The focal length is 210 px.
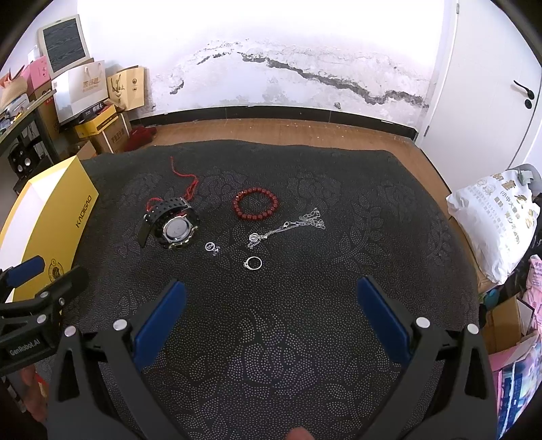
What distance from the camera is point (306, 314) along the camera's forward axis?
216 millimetres

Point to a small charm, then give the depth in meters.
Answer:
(213, 247), 0.266 meters

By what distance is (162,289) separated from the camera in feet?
0.740

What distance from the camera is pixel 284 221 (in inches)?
11.65

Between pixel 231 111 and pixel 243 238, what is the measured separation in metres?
1.470

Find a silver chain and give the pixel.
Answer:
(288, 226)

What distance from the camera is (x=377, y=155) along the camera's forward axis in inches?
16.66

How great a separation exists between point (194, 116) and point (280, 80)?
0.734 m

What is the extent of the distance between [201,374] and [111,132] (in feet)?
5.268

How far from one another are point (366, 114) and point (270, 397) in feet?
5.778

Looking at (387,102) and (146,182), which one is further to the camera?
(387,102)

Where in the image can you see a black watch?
(172, 224)

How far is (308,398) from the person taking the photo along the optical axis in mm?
154

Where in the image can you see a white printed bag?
(494, 220)

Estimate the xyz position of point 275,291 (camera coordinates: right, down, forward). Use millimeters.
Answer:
(4, 81, 233)

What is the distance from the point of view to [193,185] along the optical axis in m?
0.339

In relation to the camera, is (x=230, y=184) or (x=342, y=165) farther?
(x=342, y=165)

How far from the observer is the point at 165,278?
236 mm

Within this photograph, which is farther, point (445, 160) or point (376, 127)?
point (376, 127)

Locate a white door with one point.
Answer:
(491, 84)

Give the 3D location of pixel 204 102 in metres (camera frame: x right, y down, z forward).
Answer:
(-0.521, -0.922, 1.357)

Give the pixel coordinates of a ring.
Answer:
(253, 263)

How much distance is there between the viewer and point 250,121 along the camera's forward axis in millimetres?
1432
